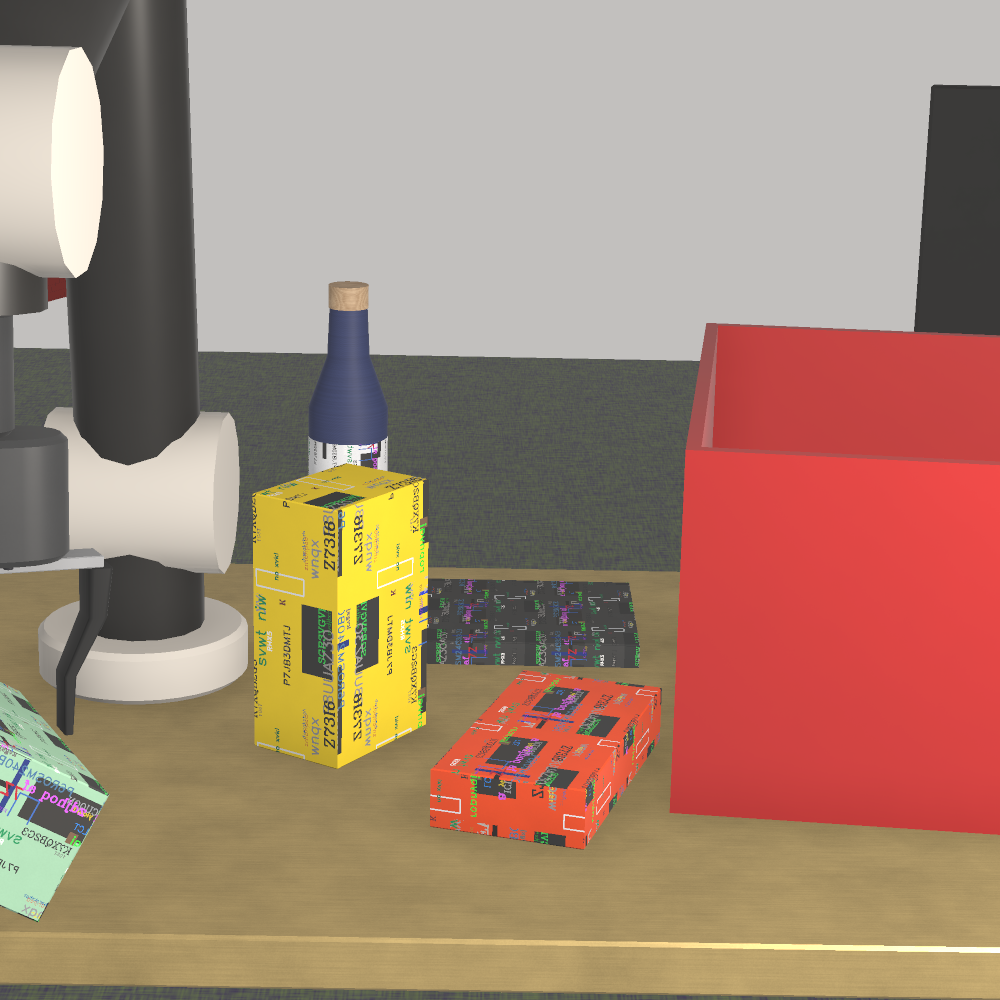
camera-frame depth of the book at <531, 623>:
1.61 m
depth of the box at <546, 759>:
1.31 m
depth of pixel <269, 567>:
1.38 m
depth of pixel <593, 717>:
1.38 m
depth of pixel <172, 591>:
1.50 m
